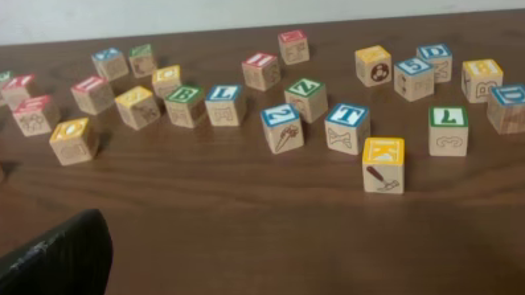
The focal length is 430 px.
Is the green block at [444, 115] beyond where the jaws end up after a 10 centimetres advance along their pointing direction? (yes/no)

Yes

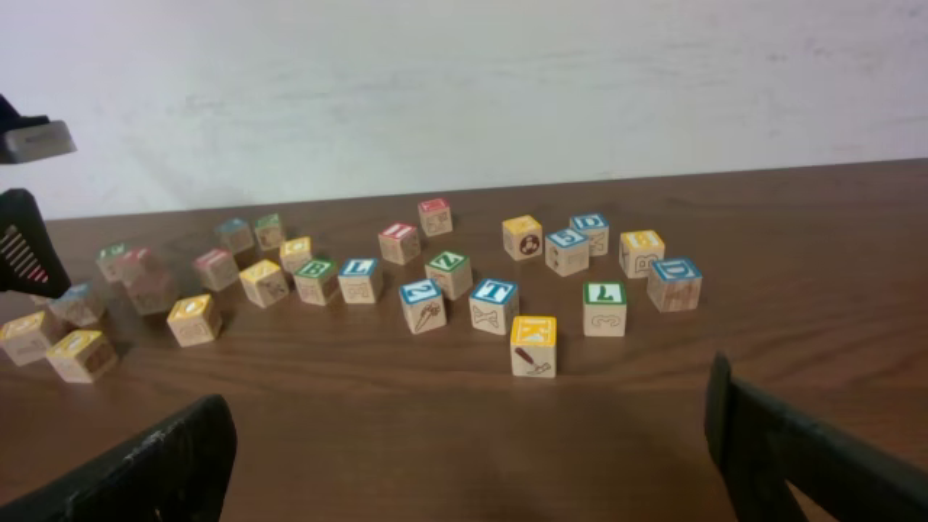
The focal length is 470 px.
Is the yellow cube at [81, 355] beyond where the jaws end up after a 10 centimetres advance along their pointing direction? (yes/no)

Yes

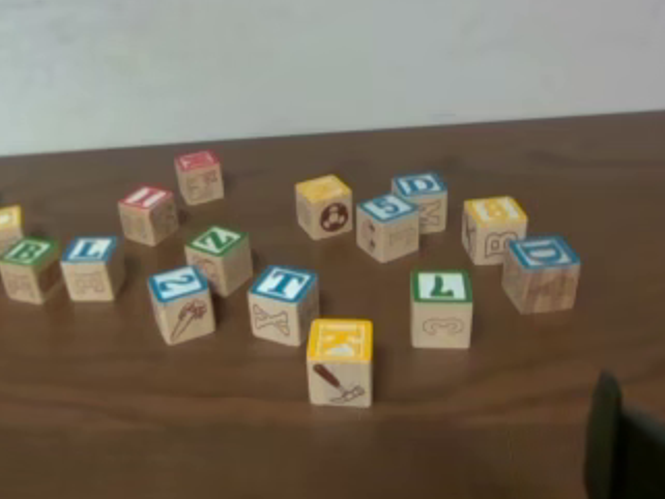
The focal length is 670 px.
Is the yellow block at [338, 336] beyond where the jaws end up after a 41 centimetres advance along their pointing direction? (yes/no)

No

